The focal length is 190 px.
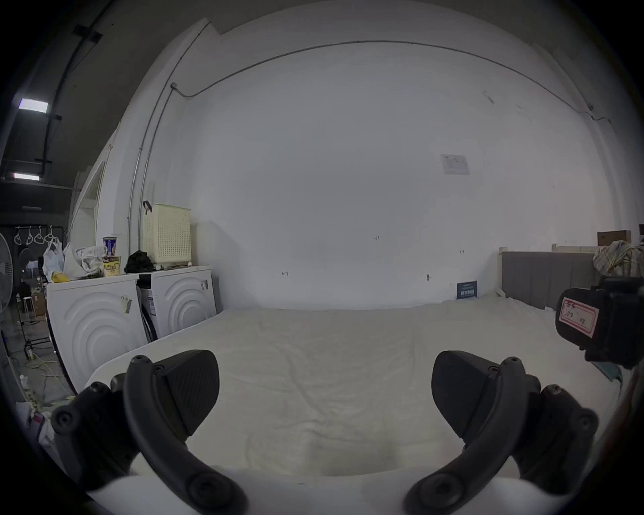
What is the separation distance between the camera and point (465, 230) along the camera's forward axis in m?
1.068

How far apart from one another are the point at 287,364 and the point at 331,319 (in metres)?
0.480

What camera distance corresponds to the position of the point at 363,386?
0.438m

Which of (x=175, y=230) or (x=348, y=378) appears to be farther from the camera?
(x=175, y=230)

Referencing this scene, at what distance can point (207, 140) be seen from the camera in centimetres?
149.7

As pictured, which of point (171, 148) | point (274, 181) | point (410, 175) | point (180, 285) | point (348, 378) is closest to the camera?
point (348, 378)

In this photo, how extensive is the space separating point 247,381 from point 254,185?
4.426ft

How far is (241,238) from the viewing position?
1.407m

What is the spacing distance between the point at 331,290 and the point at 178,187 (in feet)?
6.217

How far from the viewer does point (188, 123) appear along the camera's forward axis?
157.7 centimetres

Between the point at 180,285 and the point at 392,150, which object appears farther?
the point at 392,150

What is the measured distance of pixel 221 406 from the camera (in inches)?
13.53

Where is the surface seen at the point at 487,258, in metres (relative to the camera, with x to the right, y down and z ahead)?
(1.176, 0.004, 1.030)

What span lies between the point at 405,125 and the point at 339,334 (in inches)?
58.03

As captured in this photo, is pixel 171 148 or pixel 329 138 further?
pixel 171 148

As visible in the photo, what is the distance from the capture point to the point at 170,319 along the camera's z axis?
881 millimetres

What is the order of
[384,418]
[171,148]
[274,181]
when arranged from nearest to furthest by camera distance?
[384,418], [274,181], [171,148]

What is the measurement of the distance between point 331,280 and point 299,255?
28.0cm

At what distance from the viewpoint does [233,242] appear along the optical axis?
56.08 inches

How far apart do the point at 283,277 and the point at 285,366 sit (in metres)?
0.824

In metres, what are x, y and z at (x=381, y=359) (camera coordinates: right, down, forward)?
(0.198, 0.338, 0.561)

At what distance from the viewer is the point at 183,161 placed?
1.567m

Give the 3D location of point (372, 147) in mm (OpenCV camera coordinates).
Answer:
(357, -786, 1182)
